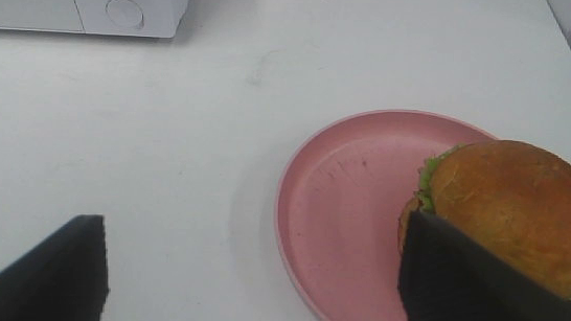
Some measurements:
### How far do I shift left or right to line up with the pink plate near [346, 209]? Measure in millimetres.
Right 78 millimetres

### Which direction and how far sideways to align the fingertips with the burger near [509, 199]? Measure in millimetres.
Right 148 millimetres

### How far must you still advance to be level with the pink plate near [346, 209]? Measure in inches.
Approximately 10.0 inches

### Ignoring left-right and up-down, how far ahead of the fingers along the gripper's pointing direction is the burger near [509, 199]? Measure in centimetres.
Approximately 15.7 centimetres

